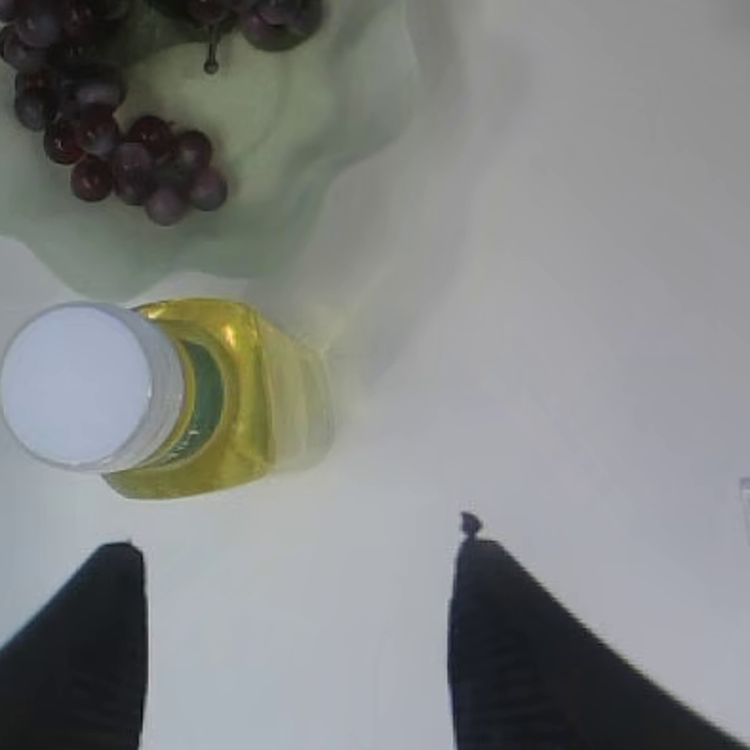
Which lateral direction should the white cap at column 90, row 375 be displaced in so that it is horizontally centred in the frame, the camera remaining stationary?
right

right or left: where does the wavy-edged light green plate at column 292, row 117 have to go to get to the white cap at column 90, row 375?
left

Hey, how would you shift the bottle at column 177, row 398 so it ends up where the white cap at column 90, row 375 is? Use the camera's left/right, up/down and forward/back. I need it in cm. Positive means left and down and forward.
1.9, -0.6, -1.2

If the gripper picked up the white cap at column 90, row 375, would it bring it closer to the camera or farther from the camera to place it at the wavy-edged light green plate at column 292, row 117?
farther

